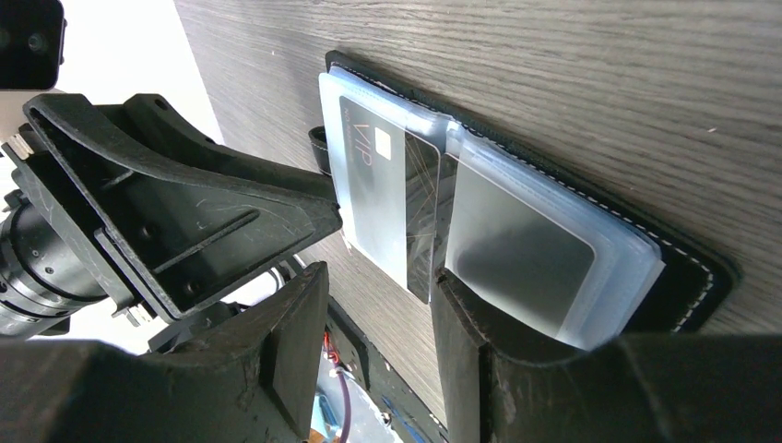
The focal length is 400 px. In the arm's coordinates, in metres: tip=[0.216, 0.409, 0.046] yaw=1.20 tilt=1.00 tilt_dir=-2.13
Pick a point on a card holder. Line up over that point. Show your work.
Card holder: at (696, 281)
Where the gripper would land: (424, 252)
Offset right in the image ≈ 0.076 m
Offset up in the image ≈ 0.049 m (as if seen from straight overhead; perspective puts the point's pixel below the landing spot)
Image right, in the arm's axes = (cos(yaw), sin(yaw)) = (cos(1.20), sin(1.20)) = (0.362, 0.932)
Image up, in the arm's axes = (-sin(yaw), cos(yaw)) = (-0.932, 0.362)
Move = offset right × image right + offset up × image up = 0.076 × (0.362, 0.932) + 0.049 × (-0.932, 0.362) = (-0.018, 0.089) m
Goal = tip + move = (0.216, 0.409) + (-0.018, 0.089) = (0.198, 0.498) m
Length of the move = √((-0.018)² + 0.089²) = 0.091 m
Lined up before the move (within 0.02 m)? 0.091 ≥ 0.02, so no
